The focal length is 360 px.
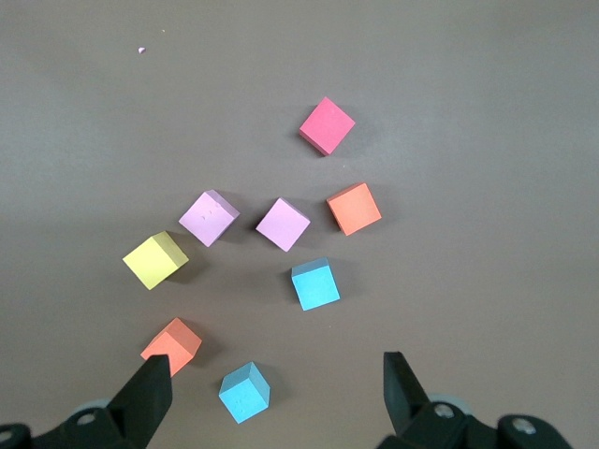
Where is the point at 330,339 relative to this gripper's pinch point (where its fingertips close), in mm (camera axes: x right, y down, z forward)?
(62, 139, 471)

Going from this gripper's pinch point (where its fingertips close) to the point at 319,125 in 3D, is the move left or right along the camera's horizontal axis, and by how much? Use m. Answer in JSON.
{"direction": "right", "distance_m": 0.037}

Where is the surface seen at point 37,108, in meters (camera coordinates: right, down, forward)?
(-0.423, -0.189, 0.574)

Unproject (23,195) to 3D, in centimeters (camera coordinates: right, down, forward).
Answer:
(-45.9, -5.1, 59.3)

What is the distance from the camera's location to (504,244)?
0.615m

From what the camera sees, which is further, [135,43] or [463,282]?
[463,282]

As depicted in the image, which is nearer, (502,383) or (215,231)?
(215,231)

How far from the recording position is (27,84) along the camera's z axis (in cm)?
56.9

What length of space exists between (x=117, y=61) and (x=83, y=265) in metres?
0.339

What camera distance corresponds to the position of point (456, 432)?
95mm

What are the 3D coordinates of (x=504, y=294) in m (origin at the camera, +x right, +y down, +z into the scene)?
(0.353, 0.119, 0.627)

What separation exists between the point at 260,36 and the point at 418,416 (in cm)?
58.8

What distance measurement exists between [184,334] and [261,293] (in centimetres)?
14.5

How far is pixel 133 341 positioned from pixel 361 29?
647 millimetres

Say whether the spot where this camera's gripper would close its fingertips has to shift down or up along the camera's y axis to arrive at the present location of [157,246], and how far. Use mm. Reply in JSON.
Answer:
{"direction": "up", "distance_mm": 29}

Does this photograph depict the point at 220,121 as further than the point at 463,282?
No

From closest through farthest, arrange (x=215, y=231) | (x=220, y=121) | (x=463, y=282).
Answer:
(x=215, y=231) → (x=220, y=121) → (x=463, y=282)

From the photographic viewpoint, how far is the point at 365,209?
54.7 cm

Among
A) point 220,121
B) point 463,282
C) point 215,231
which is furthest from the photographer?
point 463,282

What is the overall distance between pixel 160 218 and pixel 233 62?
0.280 m

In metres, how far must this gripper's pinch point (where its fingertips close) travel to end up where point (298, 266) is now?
0.453

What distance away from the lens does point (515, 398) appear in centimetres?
65.5

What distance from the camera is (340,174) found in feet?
1.960

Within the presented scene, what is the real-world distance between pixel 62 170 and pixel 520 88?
75.8 centimetres

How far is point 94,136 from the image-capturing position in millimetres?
582

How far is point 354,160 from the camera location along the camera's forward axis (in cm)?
59.5

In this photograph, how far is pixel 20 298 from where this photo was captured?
2.021 ft
